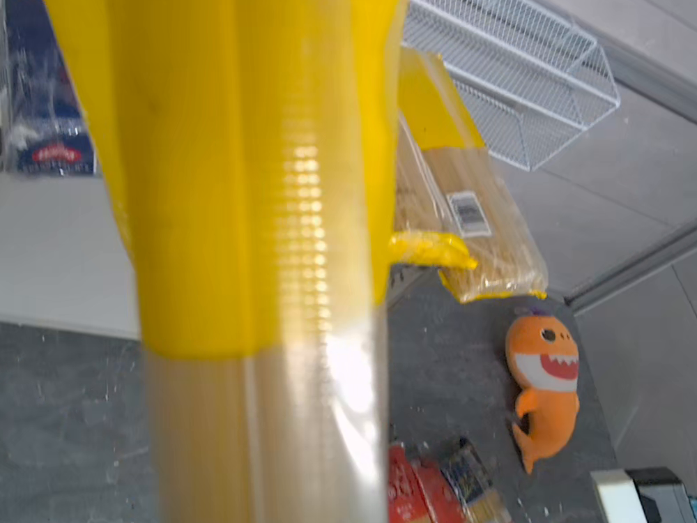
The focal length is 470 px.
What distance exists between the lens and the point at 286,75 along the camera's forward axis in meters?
0.051

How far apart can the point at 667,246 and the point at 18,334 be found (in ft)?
3.458

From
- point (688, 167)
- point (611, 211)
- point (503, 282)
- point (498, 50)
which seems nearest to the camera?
point (503, 282)

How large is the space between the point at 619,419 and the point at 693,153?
459 mm

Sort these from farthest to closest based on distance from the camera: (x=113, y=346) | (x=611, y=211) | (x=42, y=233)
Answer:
(x=611, y=211), (x=113, y=346), (x=42, y=233)

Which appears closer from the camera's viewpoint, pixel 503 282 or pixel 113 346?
pixel 503 282

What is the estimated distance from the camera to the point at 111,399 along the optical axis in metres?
0.529

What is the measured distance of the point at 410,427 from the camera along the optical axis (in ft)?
2.418

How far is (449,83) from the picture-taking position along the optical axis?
0.495m

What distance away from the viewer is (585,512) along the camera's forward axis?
833 mm

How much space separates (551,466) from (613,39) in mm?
612

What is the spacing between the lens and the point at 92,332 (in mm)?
499

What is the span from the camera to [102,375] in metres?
0.537

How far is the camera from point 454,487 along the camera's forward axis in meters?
0.686

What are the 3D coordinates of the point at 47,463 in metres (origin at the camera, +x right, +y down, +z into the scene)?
(-0.320, 0.199, 0.468)

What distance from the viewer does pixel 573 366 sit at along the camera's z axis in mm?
835

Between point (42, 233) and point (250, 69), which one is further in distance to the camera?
point (42, 233)

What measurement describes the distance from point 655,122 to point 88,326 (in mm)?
813

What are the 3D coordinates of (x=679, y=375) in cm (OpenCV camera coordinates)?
(54.1, 17.3, 89.0)

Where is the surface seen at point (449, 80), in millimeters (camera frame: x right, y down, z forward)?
(101, -178, 497)

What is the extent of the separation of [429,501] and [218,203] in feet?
2.176

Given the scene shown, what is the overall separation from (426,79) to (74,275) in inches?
17.42

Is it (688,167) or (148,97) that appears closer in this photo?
(148,97)
